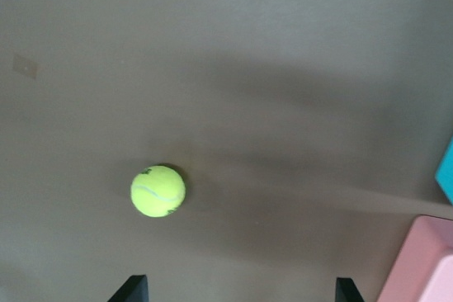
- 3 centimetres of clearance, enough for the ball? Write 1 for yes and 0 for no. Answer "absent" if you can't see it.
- 0
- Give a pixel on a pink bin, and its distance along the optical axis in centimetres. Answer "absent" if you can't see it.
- 438,292, 50.6 centimetres
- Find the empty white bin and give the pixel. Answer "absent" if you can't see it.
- absent
